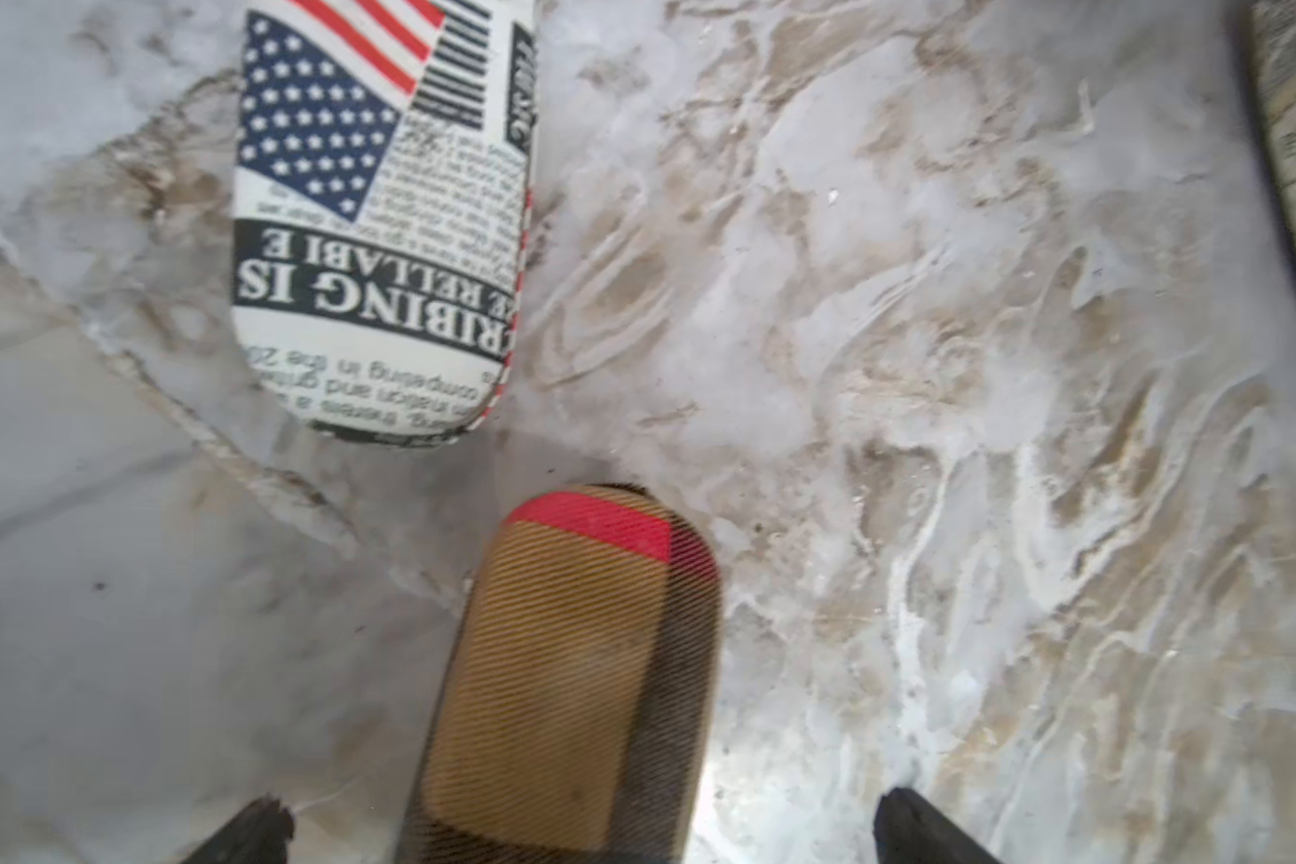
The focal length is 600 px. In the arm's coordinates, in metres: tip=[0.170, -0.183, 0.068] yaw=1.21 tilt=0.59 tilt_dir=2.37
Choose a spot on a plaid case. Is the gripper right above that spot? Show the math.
Plaid case: pixel (543, 837)
Going straight down, the gripper lands at: (546, 764)
Gap right in the picture ≈ 0.000 m
Gap up in the picture ≈ -0.014 m
Picture right, in the arm's axes = (cos(yaw), sin(yaw)) = (cos(1.21), sin(1.21)) = (0.353, 0.936)
Picture up, in the arm's axes = (-sin(yaw), cos(yaw)) = (-0.936, 0.353)
Move = gap right × picture right + gap up × picture up = 0.000 × (0.353, 0.936) + (-0.014) × (-0.936, 0.353) = (0.013, -0.005) m
Goal = tip + move = (0.170, -0.183) + (0.013, -0.005) = (0.183, -0.188) m
Length of the move = √(0.013² + (-0.005)²) = 0.014 m
Lined up (within 0.02 m)? 0.014 < 0.02, so yes
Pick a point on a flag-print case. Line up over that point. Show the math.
Flag-print case: pixel (389, 24)
Going straight down, the gripper lands at: (546, 764)
Gap right in the picture ≈ -0.032 m
Gap up in the picture ≈ 0.142 m
Picture right, in the arm's axes = (cos(yaw), sin(yaw)) = (cos(1.21), sin(1.21)) = (0.353, 0.936)
Picture up, in the arm's axes = (-sin(yaw), cos(yaw)) = (-0.936, 0.353)
Move = gap right × picture right + gap up × picture up = -0.032 × (0.353, 0.936) + 0.142 × (-0.936, 0.353) = (-0.144, 0.020) m
Goal = tip + move = (0.170, -0.183) + (-0.144, 0.020) = (0.026, -0.163) m
Length of the move = √((-0.144)² + 0.020²) = 0.145 m
Lined up before the move (within 0.02 m)? 0.145 ≥ 0.02, so no
